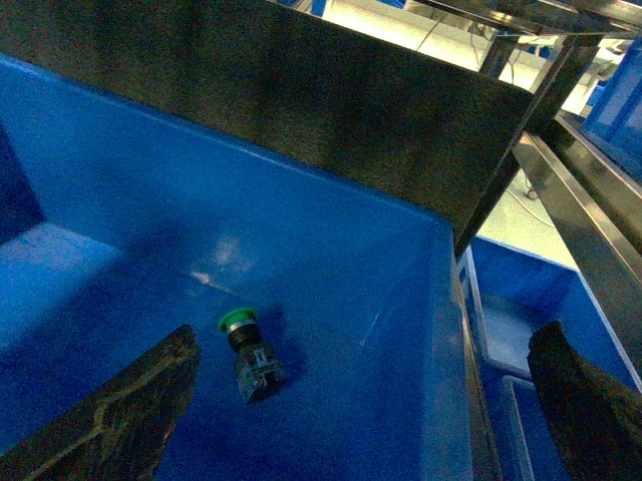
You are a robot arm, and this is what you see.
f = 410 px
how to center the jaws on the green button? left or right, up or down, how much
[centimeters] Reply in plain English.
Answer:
Roughly 8.1 centimeters to the left and 18.7 centimeters down.
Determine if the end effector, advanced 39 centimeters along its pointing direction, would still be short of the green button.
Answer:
Nope
